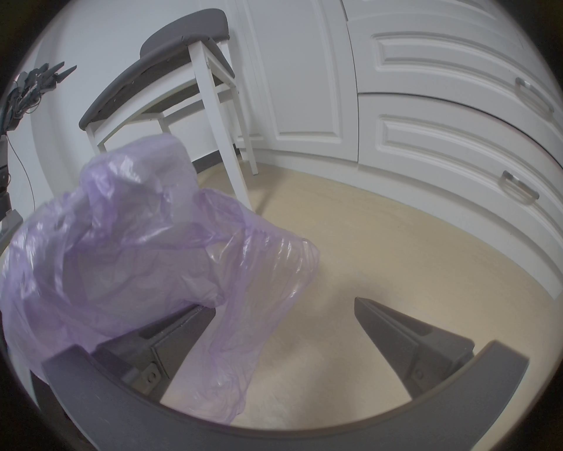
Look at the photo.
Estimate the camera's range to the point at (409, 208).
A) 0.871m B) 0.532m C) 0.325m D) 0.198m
C) 0.325m
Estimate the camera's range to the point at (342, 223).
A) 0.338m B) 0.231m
A) 0.338m
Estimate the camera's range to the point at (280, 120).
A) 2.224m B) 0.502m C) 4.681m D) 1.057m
B) 0.502m
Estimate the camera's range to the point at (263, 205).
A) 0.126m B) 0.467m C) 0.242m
B) 0.467m
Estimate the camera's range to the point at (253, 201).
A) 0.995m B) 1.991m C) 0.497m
C) 0.497m
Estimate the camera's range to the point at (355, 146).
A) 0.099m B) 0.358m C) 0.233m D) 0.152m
B) 0.358m
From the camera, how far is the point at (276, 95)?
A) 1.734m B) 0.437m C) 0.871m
B) 0.437m
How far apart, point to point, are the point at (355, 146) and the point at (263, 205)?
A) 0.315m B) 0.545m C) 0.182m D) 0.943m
A) 0.315m
